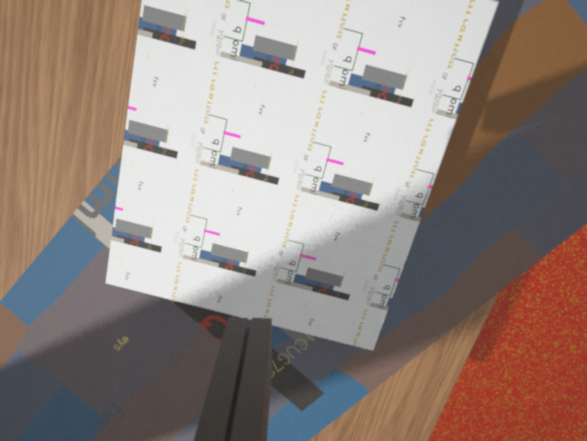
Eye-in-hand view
| the surface at <447, 411> vs the surface at <421, 37> nearer | surface at <421, 37> |
| the box near <288, 153> camera range (centimetres) | 20.1 |
| sensor-to-surface at <387, 39> distance (centimetres) | 18.5 |
